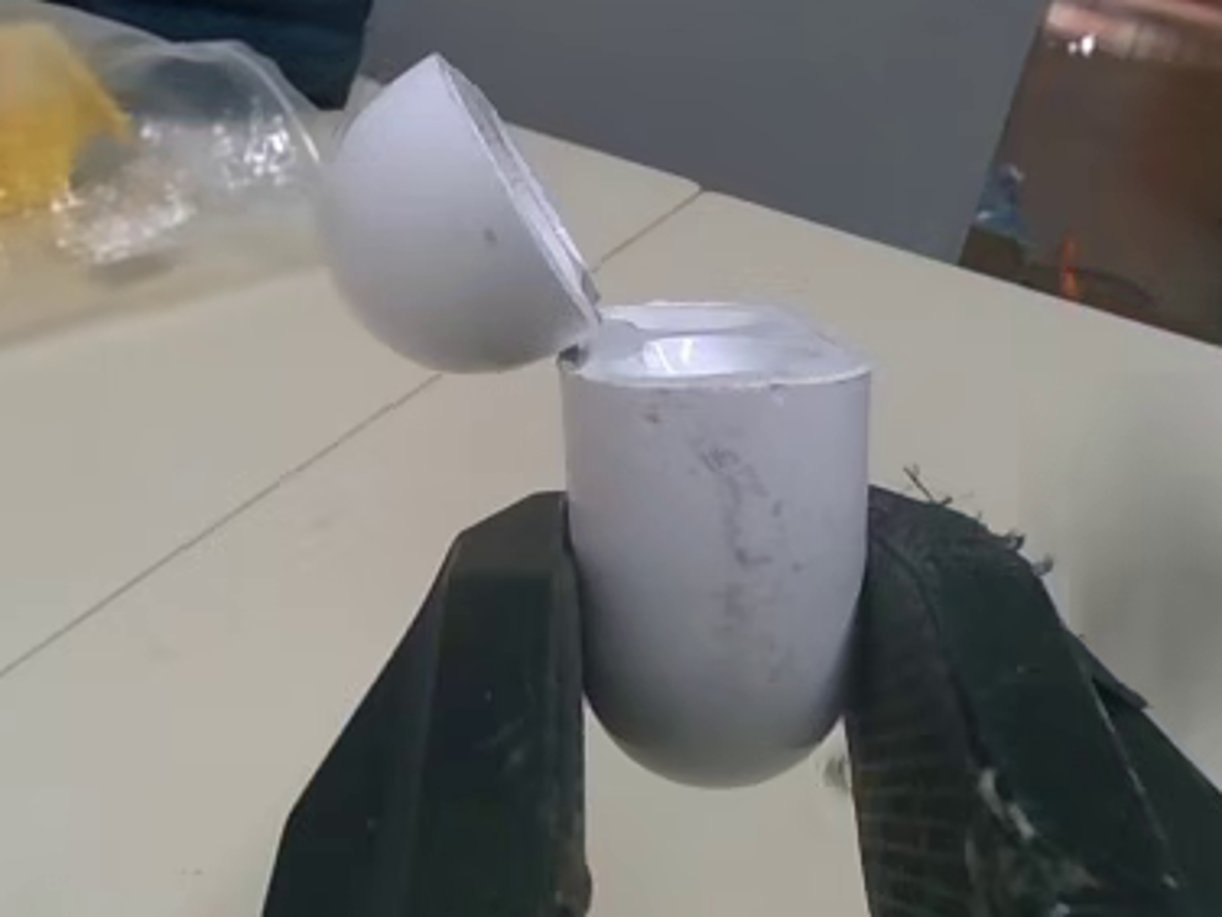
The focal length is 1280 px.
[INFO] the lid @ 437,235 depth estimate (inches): 3.5
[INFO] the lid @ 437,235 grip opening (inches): 0.6
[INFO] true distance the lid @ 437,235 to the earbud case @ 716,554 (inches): 1.2
